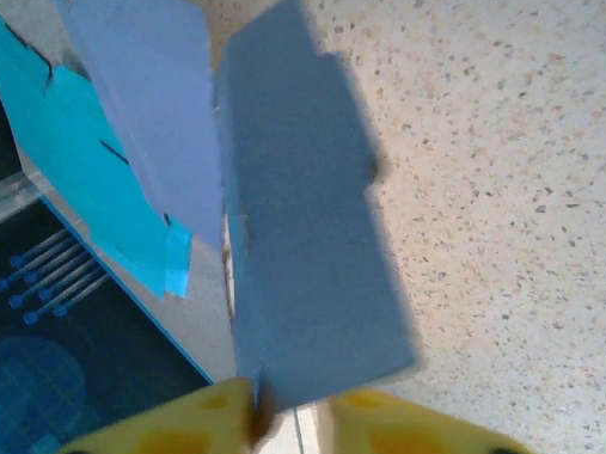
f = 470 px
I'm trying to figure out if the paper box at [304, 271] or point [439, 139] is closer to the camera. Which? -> The paper box at [304, 271]
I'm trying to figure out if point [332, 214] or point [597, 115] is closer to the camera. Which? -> Point [332, 214]
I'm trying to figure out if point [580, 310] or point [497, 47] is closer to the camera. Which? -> Point [497, 47]
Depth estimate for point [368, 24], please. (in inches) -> About 7.6 inches
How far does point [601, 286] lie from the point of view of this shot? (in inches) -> About 7.7 inches
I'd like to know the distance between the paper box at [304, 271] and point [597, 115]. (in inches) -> About 5.1 inches
